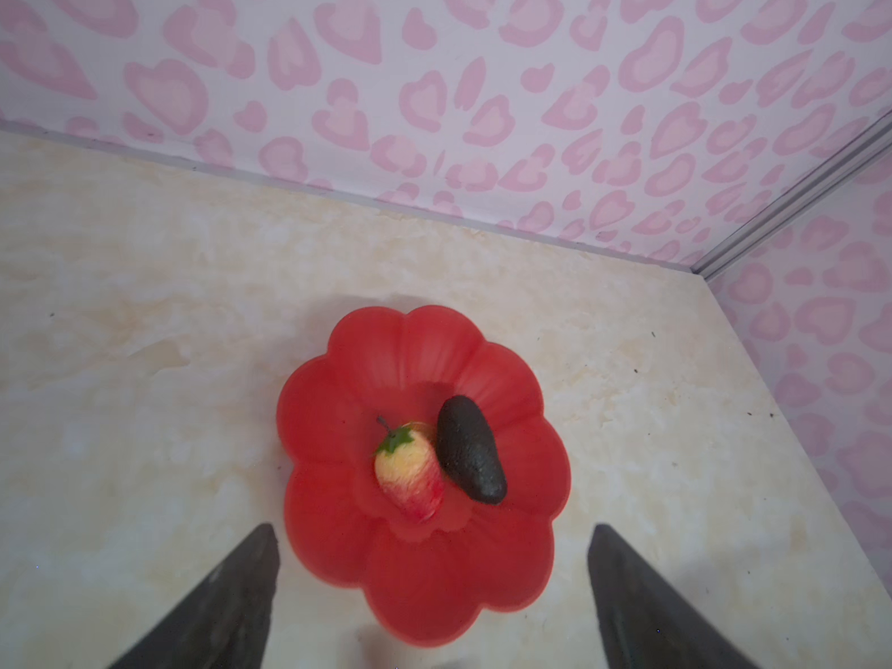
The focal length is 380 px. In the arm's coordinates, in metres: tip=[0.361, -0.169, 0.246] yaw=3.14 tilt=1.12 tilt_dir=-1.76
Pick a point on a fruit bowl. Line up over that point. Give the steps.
Fruit bowl: pixel (412, 353)
Where the gripper would land: (310, 597)
Gap right in the image ~ 0.064 m
Gap up in the image ~ 0.190 m
Image right, in the arm's axes = (cos(yaw), sin(yaw)) = (cos(3.14), sin(3.14)) = (-1.000, 0.002)
Image up, in the arm's axes = (-sin(yaw), cos(yaw)) = (-0.002, -1.000)
Move = gap right * image right + gap up * image up = 0.064 * (-1.000, 0.002) + 0.190 * (-0.002, -1.000) = (-0.064, -0.190) m
Goal = tip + move = (0.361, -0.169) + (-0.064, -0.190) = (0.297, -0.359) m
Distance to move = sqrt((-0.064)**2 + (-0.190)**2) = 0.200 m
Lined up to begin with (within 0.02 m)? 0.200 >= 0.02, so no
